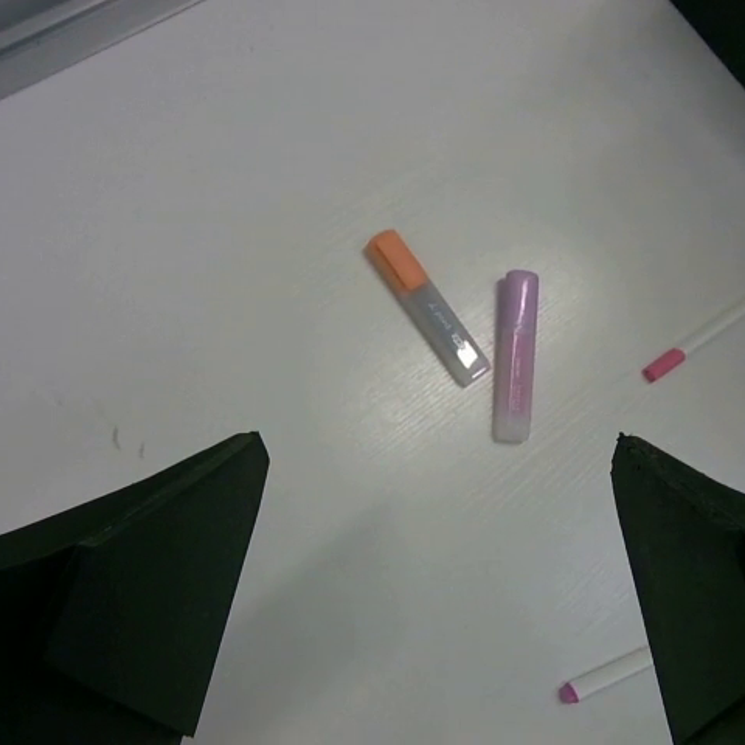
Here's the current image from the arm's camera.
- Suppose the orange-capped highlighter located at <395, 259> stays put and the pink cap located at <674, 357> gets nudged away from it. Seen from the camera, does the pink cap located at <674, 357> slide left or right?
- right
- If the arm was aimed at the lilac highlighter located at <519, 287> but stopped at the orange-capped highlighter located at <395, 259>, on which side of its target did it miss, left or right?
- left
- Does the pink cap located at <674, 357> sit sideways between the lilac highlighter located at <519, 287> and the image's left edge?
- no
